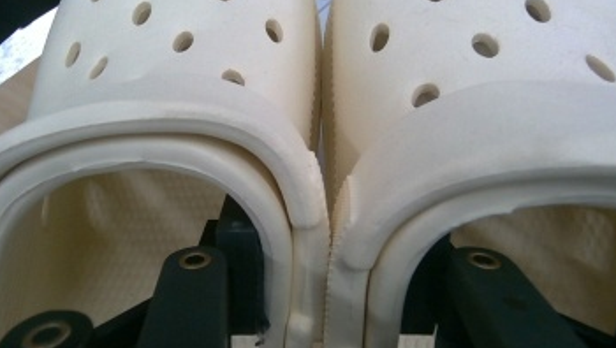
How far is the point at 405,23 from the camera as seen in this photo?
9.4cm

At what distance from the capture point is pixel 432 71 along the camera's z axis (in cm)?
8.7

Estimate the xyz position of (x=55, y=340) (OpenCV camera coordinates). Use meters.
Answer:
(-0.037, 0.024, 0.052)

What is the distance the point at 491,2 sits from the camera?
91 millimetres

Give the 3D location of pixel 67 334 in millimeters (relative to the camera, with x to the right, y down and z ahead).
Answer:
(-35, 24, 53)

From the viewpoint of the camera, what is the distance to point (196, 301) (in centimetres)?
5.9

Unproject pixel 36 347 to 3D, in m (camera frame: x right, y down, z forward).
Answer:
(-0.038, 0.024, 0.050)

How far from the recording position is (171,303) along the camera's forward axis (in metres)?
0.06

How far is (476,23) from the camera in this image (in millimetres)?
89

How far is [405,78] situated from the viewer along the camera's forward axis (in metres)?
0.09

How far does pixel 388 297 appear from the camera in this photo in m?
0.07

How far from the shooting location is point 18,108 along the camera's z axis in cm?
43.7
